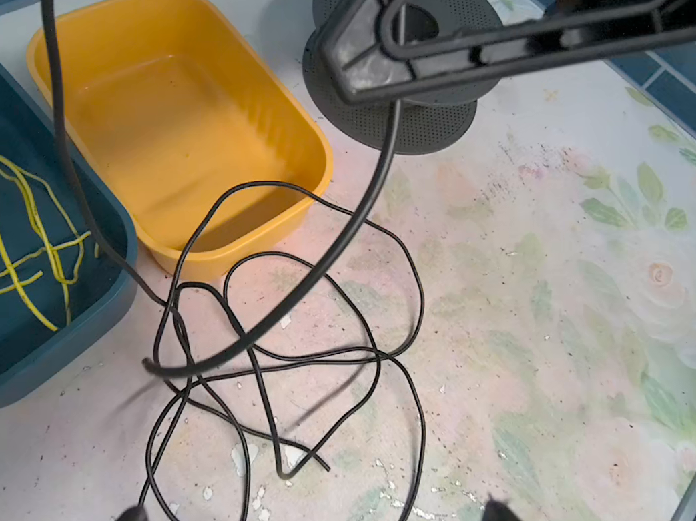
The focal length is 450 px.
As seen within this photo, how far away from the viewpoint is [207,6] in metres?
0.398

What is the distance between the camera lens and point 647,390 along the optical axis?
41.9 centimetres

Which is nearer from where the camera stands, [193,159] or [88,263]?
[88,263]

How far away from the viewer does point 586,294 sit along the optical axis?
44.6 cm

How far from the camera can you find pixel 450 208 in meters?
0.450

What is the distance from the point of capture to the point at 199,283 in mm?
350

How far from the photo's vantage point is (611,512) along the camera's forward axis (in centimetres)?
36.3

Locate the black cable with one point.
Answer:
(354, 236)

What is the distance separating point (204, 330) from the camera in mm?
341

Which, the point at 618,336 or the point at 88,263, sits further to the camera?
the point at 618,336

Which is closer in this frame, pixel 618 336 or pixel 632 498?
pixel 632 498

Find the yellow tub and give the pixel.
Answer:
(187, 118)

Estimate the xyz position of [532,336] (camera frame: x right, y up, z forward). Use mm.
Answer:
(161, -64, 412)

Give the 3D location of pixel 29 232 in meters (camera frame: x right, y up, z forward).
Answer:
(-0.251, 0.020, 0.333)

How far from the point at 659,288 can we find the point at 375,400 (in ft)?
1.049

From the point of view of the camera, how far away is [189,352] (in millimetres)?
328

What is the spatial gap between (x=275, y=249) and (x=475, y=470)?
0.742ft

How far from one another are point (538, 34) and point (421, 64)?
0.024 metres

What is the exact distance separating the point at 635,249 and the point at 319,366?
35.5cm
